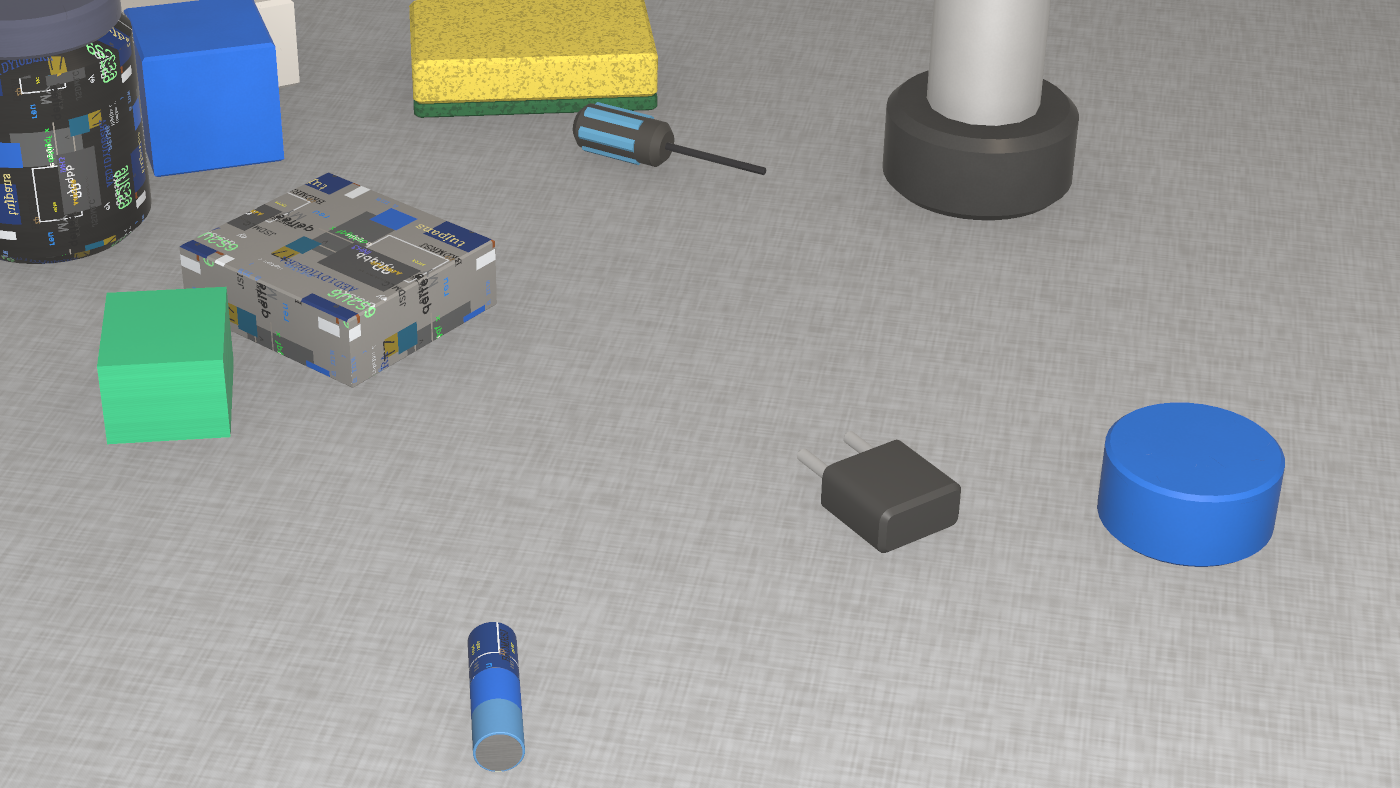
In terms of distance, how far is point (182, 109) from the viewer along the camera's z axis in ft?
3.161

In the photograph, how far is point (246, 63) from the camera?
0.962 metres

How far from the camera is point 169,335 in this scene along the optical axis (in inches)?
32.12

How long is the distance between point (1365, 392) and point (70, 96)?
468 mm

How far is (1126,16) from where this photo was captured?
1128 millimetres

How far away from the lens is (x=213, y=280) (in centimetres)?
87.0

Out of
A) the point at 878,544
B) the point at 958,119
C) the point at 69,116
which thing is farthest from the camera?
the point at 958,119

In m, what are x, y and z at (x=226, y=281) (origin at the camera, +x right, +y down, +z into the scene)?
(-0.166, -0.039, 0.865)

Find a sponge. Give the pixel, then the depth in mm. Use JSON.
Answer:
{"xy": [530, 56], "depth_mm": 1018}

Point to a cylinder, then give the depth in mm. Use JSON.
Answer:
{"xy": [1190, 484], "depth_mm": 759}

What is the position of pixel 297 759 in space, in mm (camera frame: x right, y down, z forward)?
(-112, 101, 684)

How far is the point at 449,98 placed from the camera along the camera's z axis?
1021 millimetres

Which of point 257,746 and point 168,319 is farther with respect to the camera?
point 168,319

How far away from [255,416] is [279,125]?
0.189 metres

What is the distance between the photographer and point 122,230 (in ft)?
3.022

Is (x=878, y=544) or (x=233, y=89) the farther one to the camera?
(x=233, y=89)

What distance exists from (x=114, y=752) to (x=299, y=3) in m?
0.519

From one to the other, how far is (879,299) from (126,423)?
0.275 m

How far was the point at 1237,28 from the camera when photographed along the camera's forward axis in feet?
3.673
